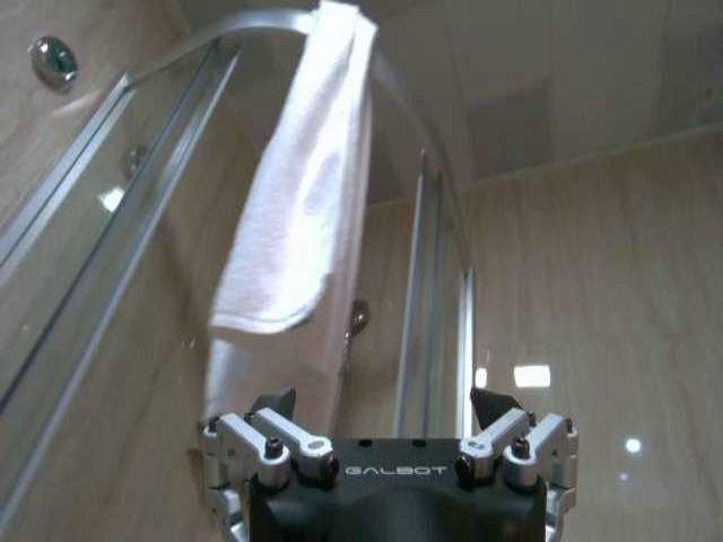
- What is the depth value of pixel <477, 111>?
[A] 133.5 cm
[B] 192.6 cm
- A
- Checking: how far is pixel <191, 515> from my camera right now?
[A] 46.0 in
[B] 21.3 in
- A
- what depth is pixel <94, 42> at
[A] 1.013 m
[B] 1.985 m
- A
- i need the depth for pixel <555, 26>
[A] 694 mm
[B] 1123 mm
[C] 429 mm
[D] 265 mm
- B
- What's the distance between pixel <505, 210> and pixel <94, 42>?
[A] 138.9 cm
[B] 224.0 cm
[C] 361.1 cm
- A
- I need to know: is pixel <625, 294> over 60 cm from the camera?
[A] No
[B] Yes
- B
